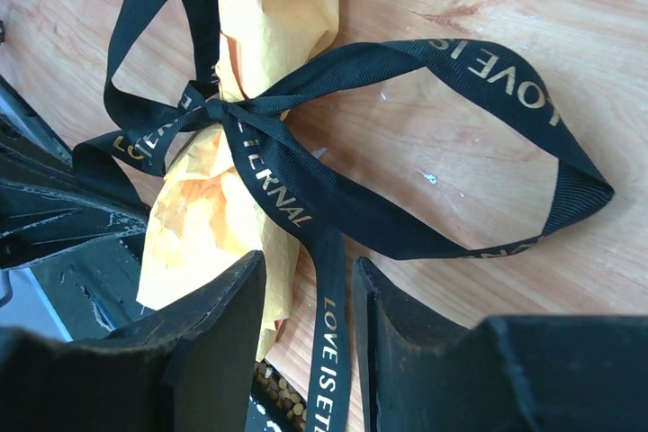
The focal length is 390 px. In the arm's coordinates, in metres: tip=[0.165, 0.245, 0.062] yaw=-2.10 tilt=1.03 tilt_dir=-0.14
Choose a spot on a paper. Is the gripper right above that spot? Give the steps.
Paper: pixel (211, 224)
Going straight down, the gripper lands at: (366, 253)
Error right in the picture ~ -0.058 m
Error up in the picture ~ 0.015 m
Picture right, in the arm's axes = (cos(yaw), sin(yaw)) = (cos(-2.10), sin(-2.10)) = (-0.505, -0.863)
Picture up, in the arm's axes = (-sin(yaw), cos(yaw)) = (0.863, -0.505)
Move = error right * picture right + error up * picture up = -0.058 * (-0.505, -0.863) + 0.015 * (0.863, -0.505) = (0.042, 0.042) m
New position = tip + move = (0.165, 0.245) + (0.042, 0.042) = (0.207, 0.287) m
Length of the move = sqrt(0.042**2 + 0.042**2) = 0.059 m
Lined up (within 0.02 m)? 0.059 >= 0.02, so no
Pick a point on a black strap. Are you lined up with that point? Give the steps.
Black strap: pixel (317, 204)
Going straight down, the gripper lands at: (366, 253)
Error right in the picture ~ -0.001 m
Error up in the picture ~ 0.022 m
Picture right, in the arm's axes = (cos(yaw), sin(yaw)) = (cos(-2.10), sin(-2.10)) = (-0.505, -0.863)
Picture up, in the arm's axes = (-sin(yaw), cos(yaw)) = (0.863, -0.505)
Move = error right * picture right + error up * picture up = -0.001 * (-0.505, -0.863) + 0.022 * (0.863, -0.505) = (0.019, -0.010) m
New position = tip + move = (0.165, 0.245) + (0.019, -0.010) = (0.184, 0.235) m
Length of the move = sqrt(0.019**2 + (-0.010)**2) = 0.021 m
Lined up (within 0.02 m)? 0.021 >= 0.02, so no
